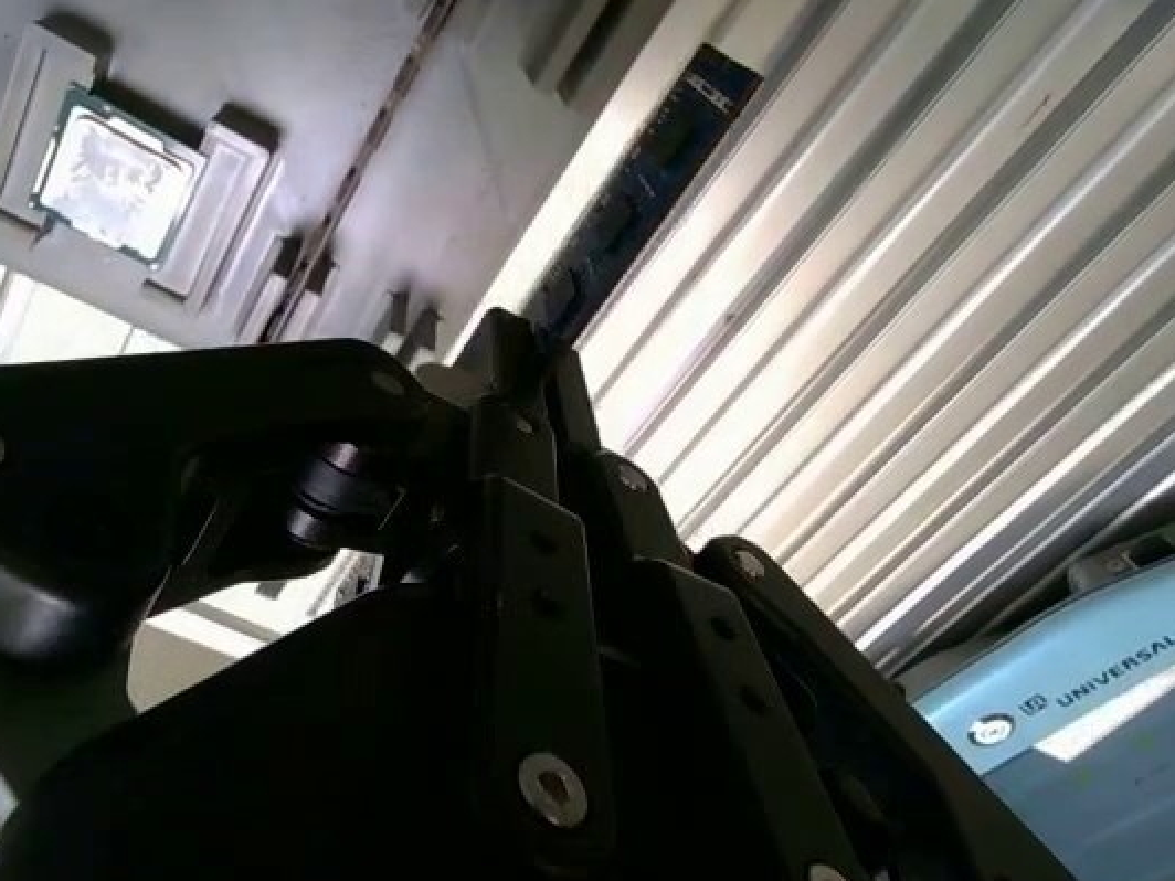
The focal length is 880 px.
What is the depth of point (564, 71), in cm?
21.1
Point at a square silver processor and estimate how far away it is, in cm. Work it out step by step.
Location: (115, 184)
Edge pixels: (50, 147), (185, 208)
Span in the image = sqrt((185 - 50)**2 + (208 - 147)**2) = 148 px
Real span ~ 3.7 cm
Distance = focal length * real span / span in the image = 880 * 3.7 / 148 = 22.0 cm
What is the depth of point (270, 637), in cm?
34.5
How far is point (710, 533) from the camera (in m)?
0.32
